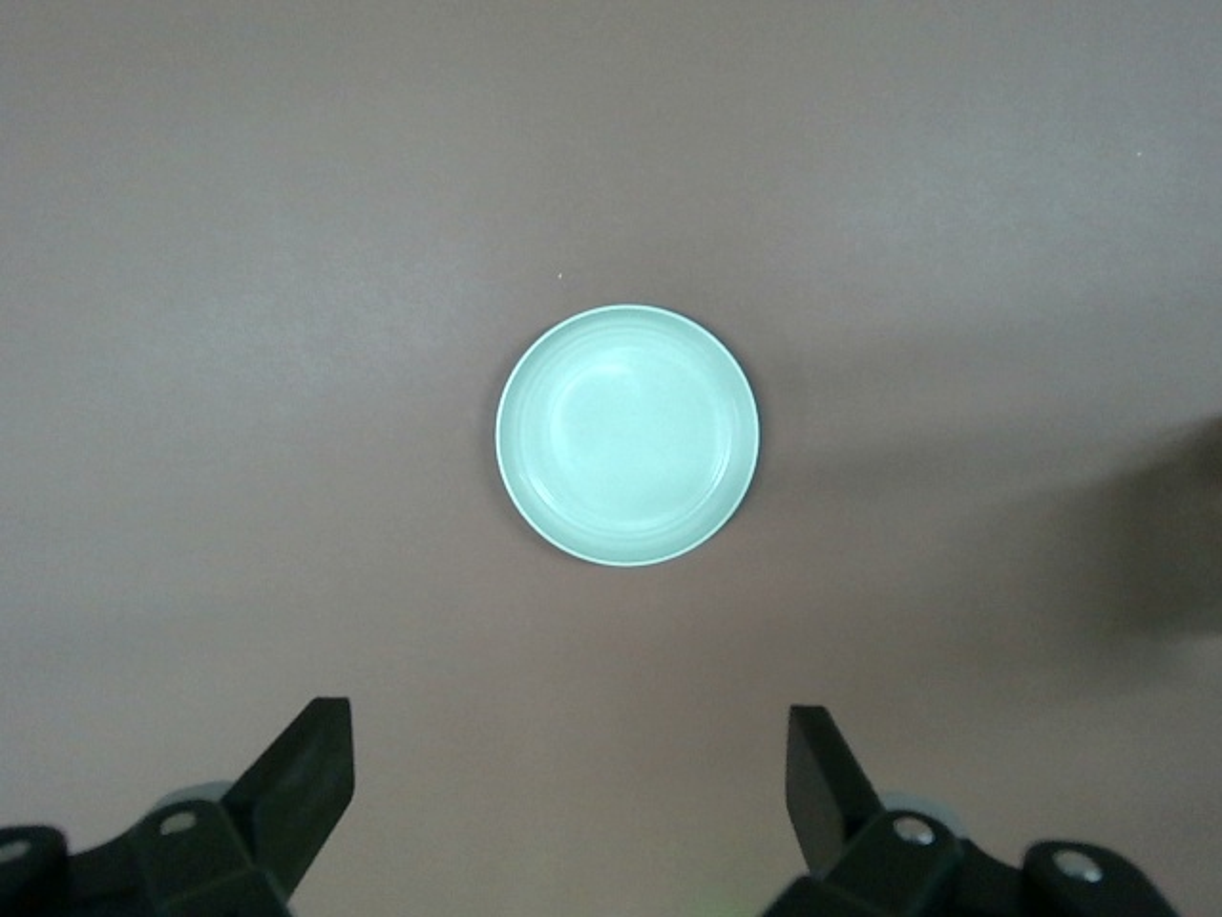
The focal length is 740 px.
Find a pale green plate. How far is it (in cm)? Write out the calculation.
Pixel: (625, 419)
Opposite edges: (497, 435), (758, 435)
Apparent size = 758 - 497 = 261 px
Actual size ≈ 18.7 cm
Depth = focal length · actual size / apparent size = 740 · 18.7 / 261 = 53.0 cm
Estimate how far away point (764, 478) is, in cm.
54.5
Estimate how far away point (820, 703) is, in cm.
59.8
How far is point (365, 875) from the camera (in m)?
0.603
